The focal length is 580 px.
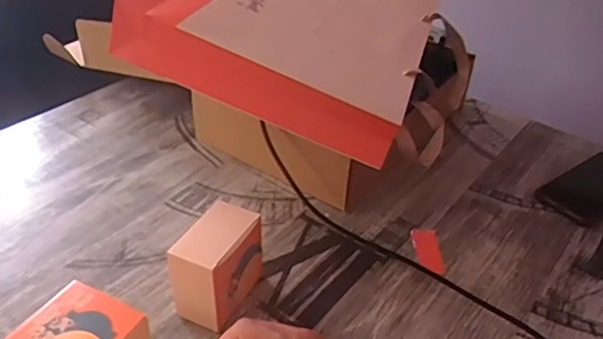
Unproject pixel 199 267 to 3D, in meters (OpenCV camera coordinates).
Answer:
(-0.092, 0.088, 0.516)

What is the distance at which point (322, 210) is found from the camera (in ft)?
2.386

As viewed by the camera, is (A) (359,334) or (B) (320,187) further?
(B) (320,187)

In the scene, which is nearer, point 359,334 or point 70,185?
point 359,334

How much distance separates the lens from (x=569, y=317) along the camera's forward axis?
59.1cm

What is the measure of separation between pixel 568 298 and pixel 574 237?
0.100 m

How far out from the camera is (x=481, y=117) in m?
0.902

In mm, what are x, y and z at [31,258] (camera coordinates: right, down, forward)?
(-293, 97, 626)

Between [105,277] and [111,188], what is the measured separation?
0.153m

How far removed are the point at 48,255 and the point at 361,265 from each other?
34.4 centimetres

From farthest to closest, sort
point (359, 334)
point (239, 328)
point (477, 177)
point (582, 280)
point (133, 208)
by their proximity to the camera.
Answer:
1. point (477, 177)
2. point (133, 208)
3. point (582, 280)
4. point (359, 334)
5. point (239, 328)

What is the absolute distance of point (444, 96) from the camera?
0.794m

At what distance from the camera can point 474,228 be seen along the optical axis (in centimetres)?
70.2

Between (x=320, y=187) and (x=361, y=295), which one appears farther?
(x=320, y=187)

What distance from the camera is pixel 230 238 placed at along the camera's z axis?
534 mm

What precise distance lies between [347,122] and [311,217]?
0.421ft

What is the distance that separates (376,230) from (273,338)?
290 mm

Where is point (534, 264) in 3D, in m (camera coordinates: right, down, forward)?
(0.264, 0.108, 0.653)

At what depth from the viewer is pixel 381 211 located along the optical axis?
0.720 metres

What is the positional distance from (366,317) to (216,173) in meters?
0.291

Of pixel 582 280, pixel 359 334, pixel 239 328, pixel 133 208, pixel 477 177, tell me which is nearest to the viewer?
pixel 239 328

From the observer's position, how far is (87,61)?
0.909 metres

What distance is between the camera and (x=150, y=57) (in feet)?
2.157
